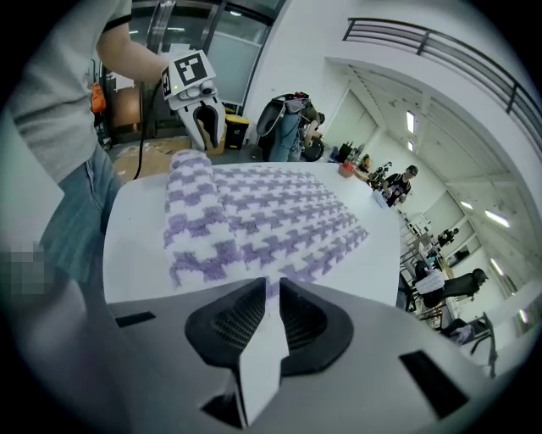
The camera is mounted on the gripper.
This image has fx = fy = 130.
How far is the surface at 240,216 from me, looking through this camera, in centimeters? 25.1 centimeters.
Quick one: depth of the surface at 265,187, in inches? 13.4 inches.
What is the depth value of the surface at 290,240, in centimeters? 25.0 centimeters.
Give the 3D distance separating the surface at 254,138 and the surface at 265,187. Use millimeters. 2892 millimeters.
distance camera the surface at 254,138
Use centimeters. 265.3 centimeters.
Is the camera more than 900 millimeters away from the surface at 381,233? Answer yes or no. No.
